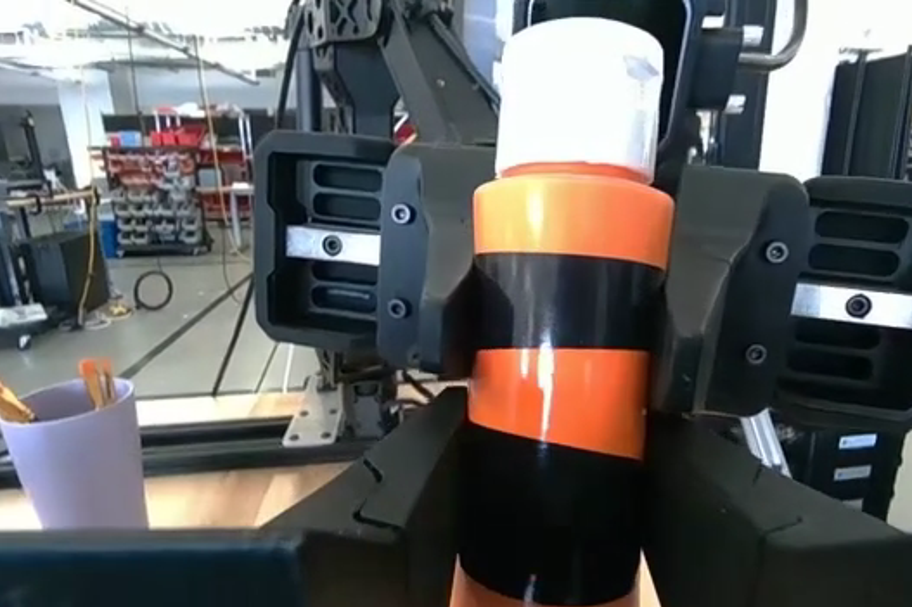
(1) To point my fingers straight at the white cap located at (582, 66), up or down in my image?
Solution: Up.
(2) Tell me the horizontal and vertical moves to align the end effector with the orange bottle located at (570, 215).
Solution: 2 millimeters right, then 41 millimeters up.
(3) What left-right shift would put the TCP in line with the white cap located at (582, 66)?
Solution: 4 millimeters right.
